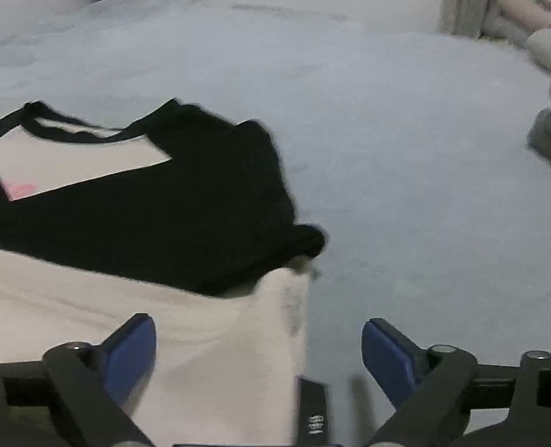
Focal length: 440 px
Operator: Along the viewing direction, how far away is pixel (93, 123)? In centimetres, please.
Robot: ~37.8 cm
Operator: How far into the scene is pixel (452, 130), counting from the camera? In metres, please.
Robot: ~0.449 m
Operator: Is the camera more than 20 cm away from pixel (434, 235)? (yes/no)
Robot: Yes
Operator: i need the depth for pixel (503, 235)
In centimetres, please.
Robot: ~27.5 cm
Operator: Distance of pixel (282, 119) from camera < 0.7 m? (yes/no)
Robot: Yes
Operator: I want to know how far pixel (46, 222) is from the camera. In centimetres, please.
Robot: ~22.7 cm
